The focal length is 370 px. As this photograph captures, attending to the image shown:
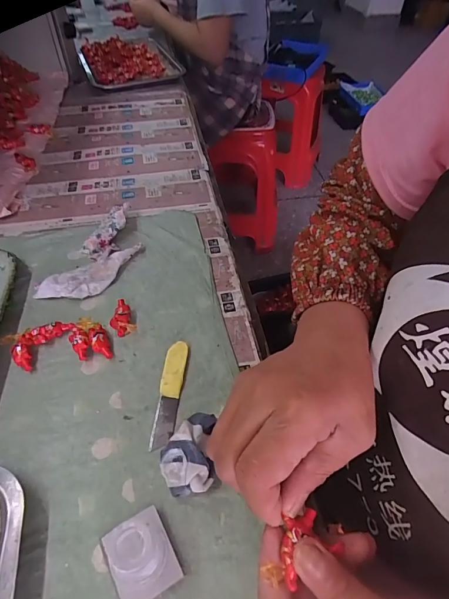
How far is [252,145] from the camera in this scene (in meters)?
1.229

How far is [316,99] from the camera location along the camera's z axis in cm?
155.7

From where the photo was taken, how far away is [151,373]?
0.363 m

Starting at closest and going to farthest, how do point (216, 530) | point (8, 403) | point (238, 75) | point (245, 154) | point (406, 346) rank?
point (406, 346), point (216, 530), point (8, 403), point (238, 75), point (245, 154)

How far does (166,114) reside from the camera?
0.721 metres

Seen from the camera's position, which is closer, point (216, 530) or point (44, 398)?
point (216, 530)

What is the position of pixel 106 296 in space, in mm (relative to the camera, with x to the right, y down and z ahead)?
(-133, -3, 421)

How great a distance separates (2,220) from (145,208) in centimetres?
19.1

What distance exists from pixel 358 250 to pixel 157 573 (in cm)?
27.7

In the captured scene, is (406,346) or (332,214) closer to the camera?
(406,346)

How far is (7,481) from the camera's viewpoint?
0.909 ft

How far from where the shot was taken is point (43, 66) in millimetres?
903

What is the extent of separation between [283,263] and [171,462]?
131.6cm

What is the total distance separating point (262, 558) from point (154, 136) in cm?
64.4

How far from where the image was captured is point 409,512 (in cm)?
24.2

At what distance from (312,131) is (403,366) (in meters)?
1.652

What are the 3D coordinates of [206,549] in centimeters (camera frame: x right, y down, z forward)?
(-1.3, 17.9, 26.8)

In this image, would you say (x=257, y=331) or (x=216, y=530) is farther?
(x=257, y=331)

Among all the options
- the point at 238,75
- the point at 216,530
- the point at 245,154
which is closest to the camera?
the point at 216,530

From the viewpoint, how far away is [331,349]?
0.244 m

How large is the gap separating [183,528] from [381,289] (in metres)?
0.239

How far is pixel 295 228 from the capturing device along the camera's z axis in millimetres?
1691

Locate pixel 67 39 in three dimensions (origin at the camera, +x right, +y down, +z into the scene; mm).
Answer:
(-347, -574, 826)
